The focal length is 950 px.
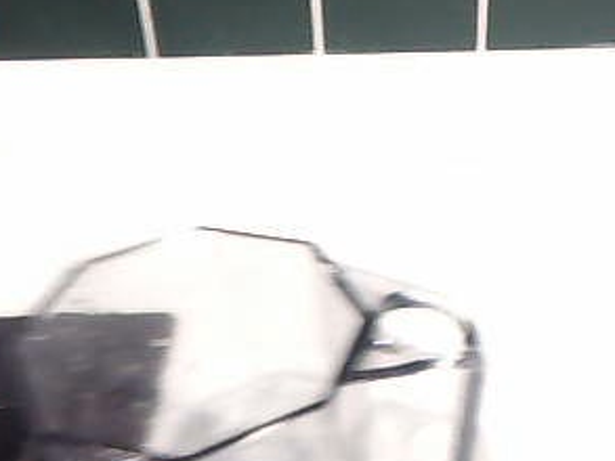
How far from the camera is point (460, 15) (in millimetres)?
436

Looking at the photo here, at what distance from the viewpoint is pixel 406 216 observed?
0.436 meters

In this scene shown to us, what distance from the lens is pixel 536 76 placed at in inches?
17.42

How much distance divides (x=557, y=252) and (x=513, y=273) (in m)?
0.026

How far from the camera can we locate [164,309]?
0.390 m

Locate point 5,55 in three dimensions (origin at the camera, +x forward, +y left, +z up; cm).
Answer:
(45.9, 13.7, 8.0)

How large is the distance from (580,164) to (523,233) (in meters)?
0.071

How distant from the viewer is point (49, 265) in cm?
42.3

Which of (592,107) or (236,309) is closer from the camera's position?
(236,309)

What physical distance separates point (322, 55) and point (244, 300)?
129 millimetres

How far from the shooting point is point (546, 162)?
1.533 ft

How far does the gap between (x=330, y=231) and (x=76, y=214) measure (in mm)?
118

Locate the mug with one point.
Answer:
(236, 392)

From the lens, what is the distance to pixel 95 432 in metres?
0.330

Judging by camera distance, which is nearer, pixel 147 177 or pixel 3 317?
pixel 3 317

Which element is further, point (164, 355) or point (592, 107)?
point (592, 107)

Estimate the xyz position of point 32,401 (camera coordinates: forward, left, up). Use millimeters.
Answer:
(344, 93, -59)

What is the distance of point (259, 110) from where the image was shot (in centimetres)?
45.9
